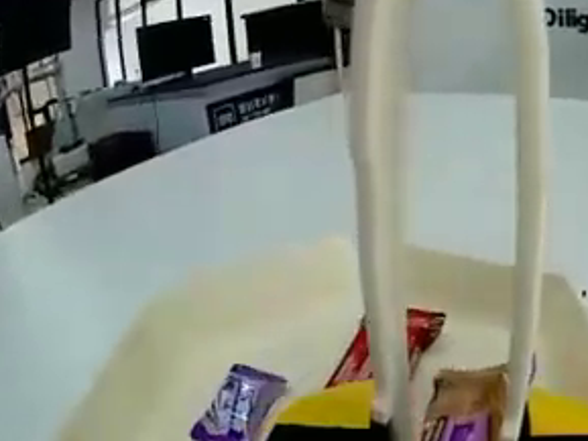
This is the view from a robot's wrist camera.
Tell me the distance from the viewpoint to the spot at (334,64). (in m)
2.357 m.
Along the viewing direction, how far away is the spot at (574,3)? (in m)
1.630 m.
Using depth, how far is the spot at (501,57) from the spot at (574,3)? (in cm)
52.3 cm.
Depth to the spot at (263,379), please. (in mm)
170 mm.
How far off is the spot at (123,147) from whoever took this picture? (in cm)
231.4 cm.
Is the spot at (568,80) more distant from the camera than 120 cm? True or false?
True.
